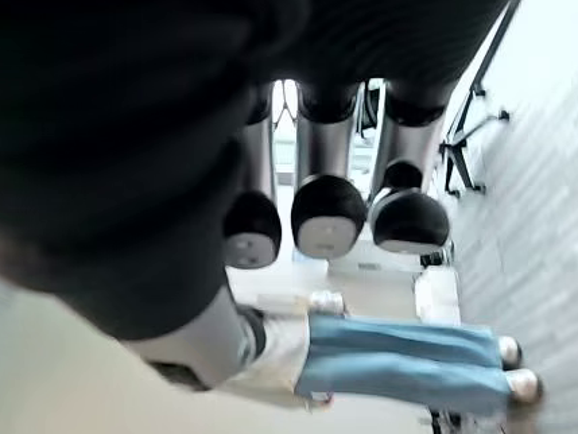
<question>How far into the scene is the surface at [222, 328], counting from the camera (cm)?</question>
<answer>The surface at [222, 328] sits about 15.0 cm away.</answer>
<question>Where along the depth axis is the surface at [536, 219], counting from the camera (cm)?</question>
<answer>Somewhere near 142.4 cm.</answer>
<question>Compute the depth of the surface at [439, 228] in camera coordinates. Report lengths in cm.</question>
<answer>14.7 cm from the camera.</answer>
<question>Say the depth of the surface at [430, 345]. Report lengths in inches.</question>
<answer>53.0 in or so.</answer>
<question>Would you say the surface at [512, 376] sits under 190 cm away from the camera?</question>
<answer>yes</answer>
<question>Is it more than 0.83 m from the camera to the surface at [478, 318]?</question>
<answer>yes</answer>
